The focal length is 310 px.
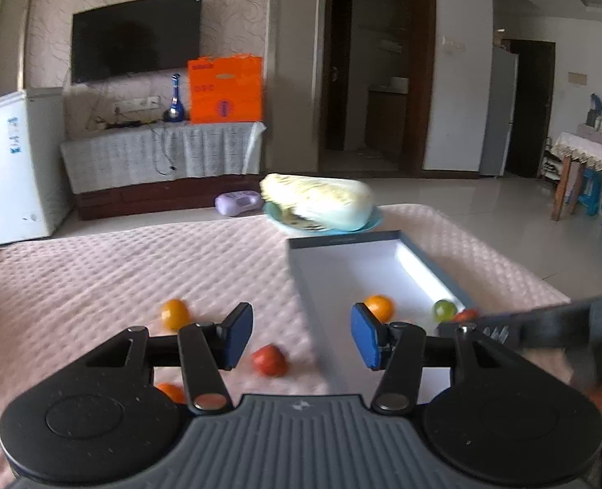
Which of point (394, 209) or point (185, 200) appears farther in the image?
point (185, 200)

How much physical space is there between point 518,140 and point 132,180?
4071mm

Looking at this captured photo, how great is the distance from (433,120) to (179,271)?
266.3 centimetres

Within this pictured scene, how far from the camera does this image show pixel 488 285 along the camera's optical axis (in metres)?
0.391

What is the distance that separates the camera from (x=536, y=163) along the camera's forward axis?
10.133 feet

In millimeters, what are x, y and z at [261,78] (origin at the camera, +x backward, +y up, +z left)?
(-1495, 901, 218)

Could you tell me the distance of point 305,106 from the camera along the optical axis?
205.5cm

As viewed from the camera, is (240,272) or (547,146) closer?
(240,272)

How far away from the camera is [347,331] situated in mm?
315

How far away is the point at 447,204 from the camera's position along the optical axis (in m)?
2.165

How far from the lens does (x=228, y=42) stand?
5.610 ft

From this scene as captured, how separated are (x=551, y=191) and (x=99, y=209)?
177.30 inches

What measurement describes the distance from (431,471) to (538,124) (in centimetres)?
441.6

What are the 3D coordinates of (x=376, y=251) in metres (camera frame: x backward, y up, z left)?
(-0.444, -0.010, -0.110)

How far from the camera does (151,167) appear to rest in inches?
62.03

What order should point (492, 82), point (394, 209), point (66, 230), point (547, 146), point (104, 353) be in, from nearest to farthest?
point (104, 353) < point (394, 209) < point (66, 230) < point (492, 82) < point (547, 146)

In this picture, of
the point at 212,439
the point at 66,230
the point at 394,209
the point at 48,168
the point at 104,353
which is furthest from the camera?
the point at 66,230

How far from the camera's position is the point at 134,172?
1560 mm

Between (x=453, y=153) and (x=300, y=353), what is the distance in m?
2.945

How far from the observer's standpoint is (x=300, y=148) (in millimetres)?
2195

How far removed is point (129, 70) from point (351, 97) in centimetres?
250.5

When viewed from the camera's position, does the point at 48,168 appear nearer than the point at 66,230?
Yes

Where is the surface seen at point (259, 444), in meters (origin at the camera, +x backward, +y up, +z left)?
(-0.048, -0.037, 0.008)
